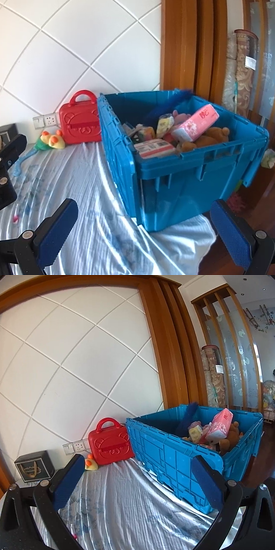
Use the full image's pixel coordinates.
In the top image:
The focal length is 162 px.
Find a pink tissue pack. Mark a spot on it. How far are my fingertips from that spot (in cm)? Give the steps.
Where the fingertips would meet: pixel (145, 197), depth ≈ 12.9 cm
Pink tissue pack: pixel (196, 123), depth ≈ 37.3 cm
Ahead = object depth − fingertip depth = 37.3 − 12.9 = 24.4 cm
Right of the fingertips ≈ 12.5 cm
Down from the fingertips ≈ -10.7 cm
Total distance = √(ahead² + right² + down²) = √(24.4² + 12.5² + (-10.7)²) = 29.4 cm
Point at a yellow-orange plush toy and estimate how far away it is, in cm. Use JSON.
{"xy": [51, 138], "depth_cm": 77.0}
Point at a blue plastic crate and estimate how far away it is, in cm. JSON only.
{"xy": [173, 180], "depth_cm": 29.7}
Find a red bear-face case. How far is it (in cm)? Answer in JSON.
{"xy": [81, 123], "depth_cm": 77.5}
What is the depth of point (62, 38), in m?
0.635
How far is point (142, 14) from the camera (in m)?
0.707
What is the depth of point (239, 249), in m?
0.066
